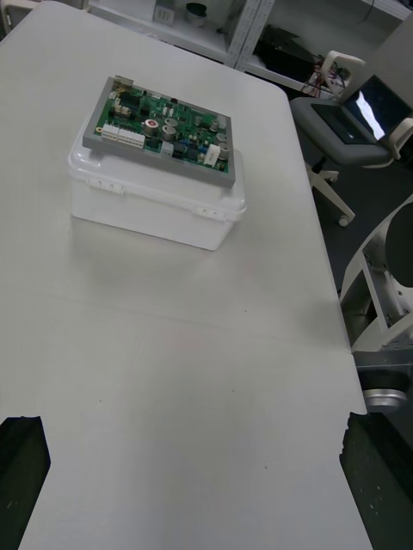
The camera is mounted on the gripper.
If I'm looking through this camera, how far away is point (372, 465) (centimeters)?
8.7 centimeters.
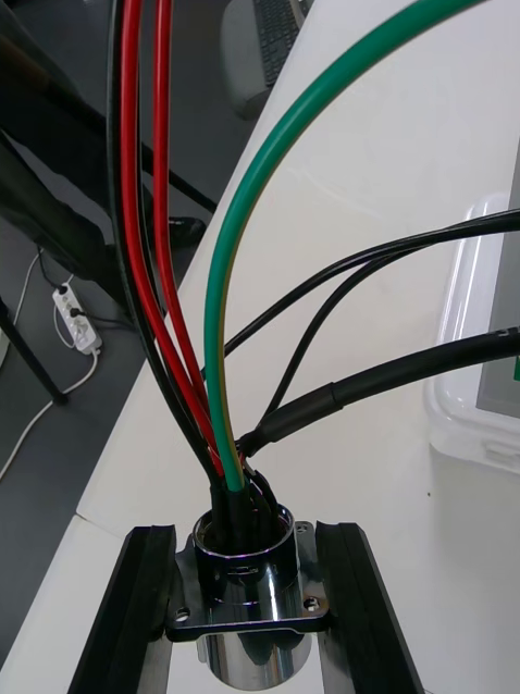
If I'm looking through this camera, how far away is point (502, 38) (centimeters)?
45.0 centimeters.
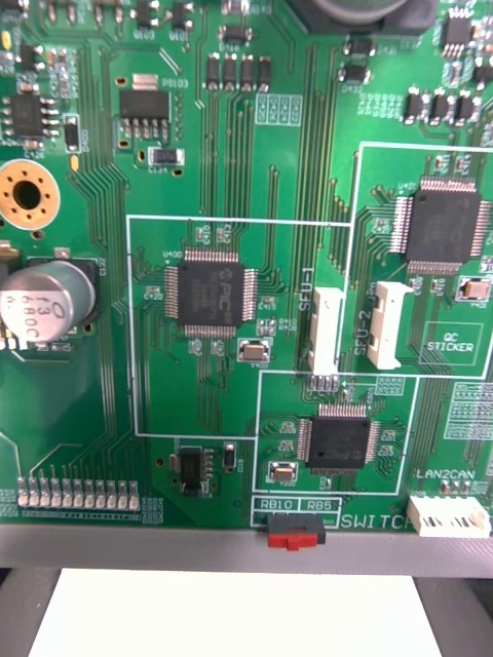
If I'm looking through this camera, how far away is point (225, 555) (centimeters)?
7.7 centimeters.
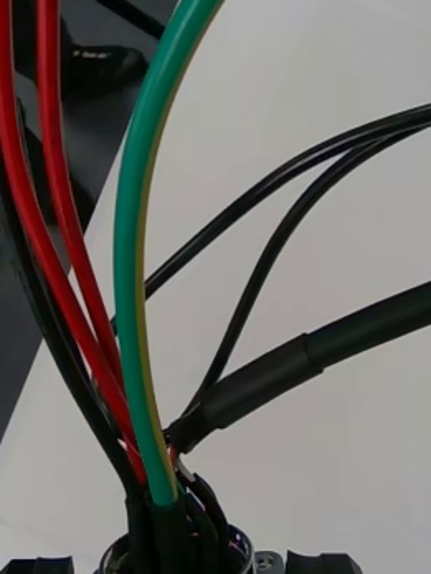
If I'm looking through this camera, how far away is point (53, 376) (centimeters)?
37.4 centimeters.
